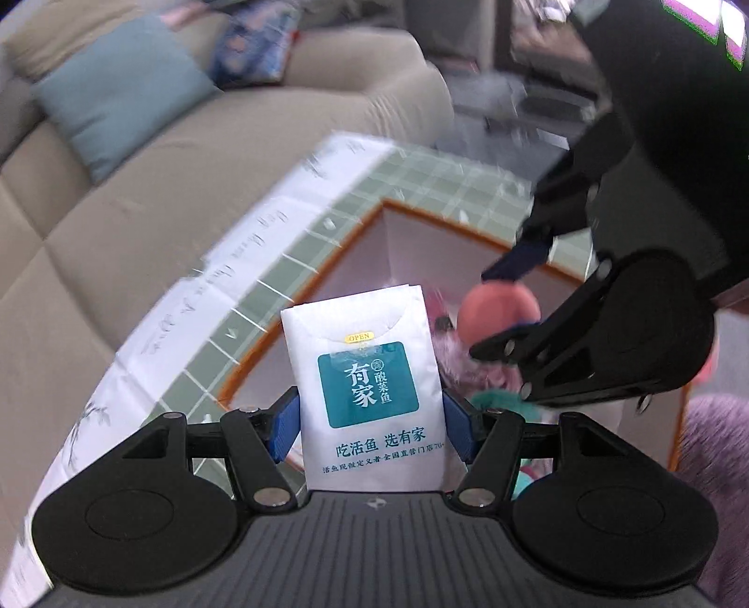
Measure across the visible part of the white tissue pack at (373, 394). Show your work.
True size ≈ 5.1 cm
Edge pixels: (301, 406), (440, 384)
Size in the image = √((440 - 301)² + (406 - 384)²) = 141 px
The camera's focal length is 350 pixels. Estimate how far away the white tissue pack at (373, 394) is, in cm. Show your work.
Depth = focal length × true size / size in the image = 350 × 5.1 / 141 = 12.7 cm
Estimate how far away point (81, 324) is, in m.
0.41
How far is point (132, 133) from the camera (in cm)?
61.6
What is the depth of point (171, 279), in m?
0.42
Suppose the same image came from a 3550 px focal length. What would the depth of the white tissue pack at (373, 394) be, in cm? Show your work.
Depth = focal length × true size / size in the image = 3550 × 5.1 / 141 = 128.4 cm
